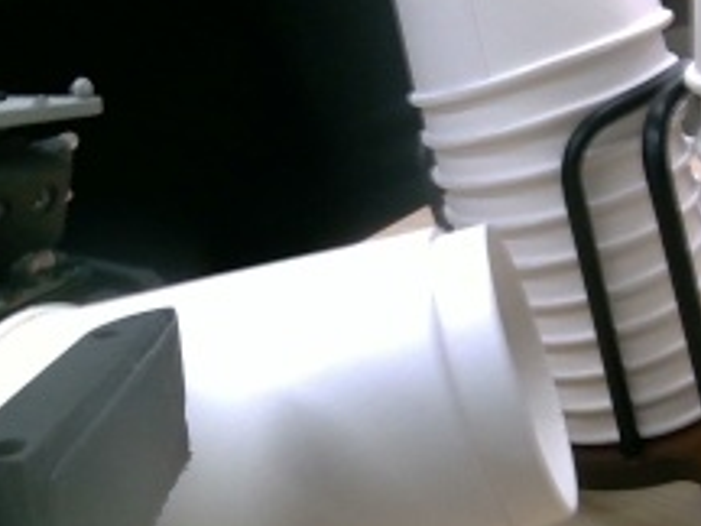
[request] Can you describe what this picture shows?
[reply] A white cup lies on its side in the foreground, with a dark gripper part in front of it at the lower left. Behind it on the right, a tall stack of nested cups stands in a wire holder. The background at the upper left is mostly very dark, with some mechanical-looking parts at the left edge.
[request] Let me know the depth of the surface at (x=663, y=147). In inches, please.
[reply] 7
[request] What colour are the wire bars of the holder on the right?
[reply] The wire bars are black.
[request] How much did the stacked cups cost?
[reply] The photo doesn't show a price, so I can't tell what they cost.
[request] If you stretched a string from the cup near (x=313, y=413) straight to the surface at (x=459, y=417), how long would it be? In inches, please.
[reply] 1
